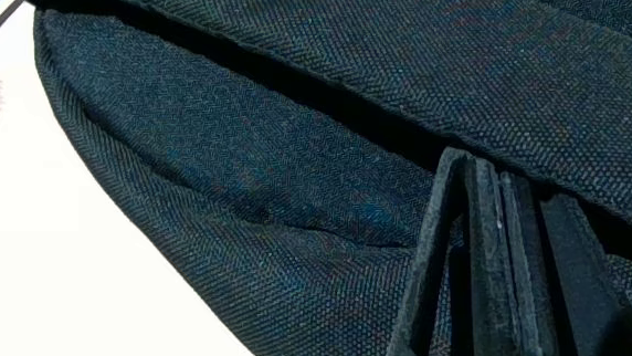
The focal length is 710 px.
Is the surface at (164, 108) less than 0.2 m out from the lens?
Yes
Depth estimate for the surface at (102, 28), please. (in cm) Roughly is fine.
Approximately 16 cm
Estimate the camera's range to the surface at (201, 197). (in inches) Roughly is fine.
Approximately 6 in
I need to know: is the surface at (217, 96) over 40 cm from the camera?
No
